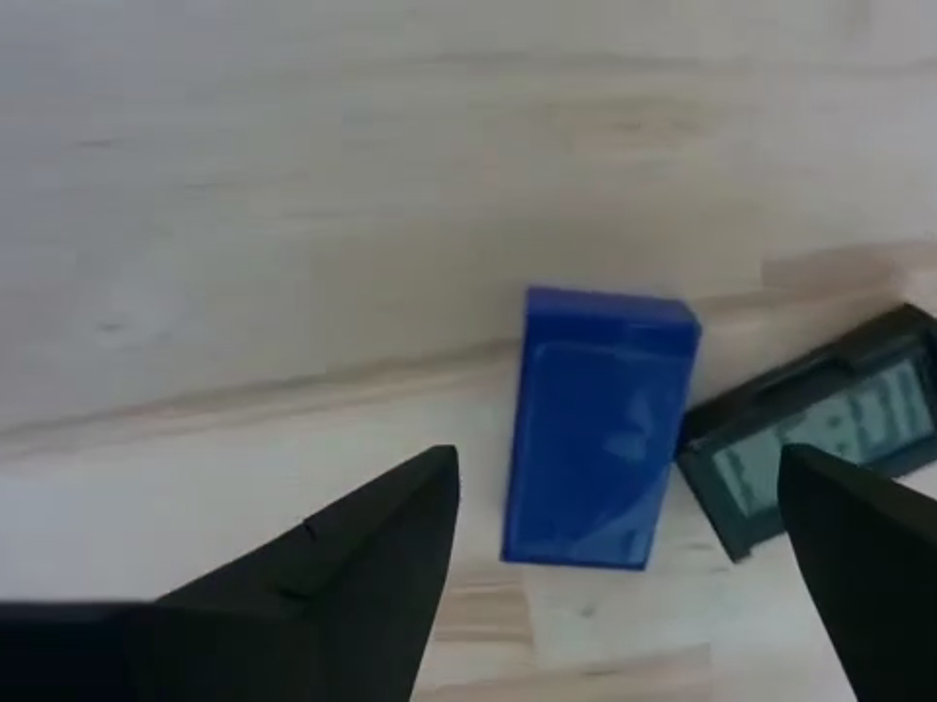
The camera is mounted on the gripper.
> Which thirds line would the blue block @ x=610, y=348 have to cross the centre of the frame to reach: left or right?
left
> If you faced the camera, which of your ears, left or right, would be nearer to the blue block @ x=610, y=348?
left
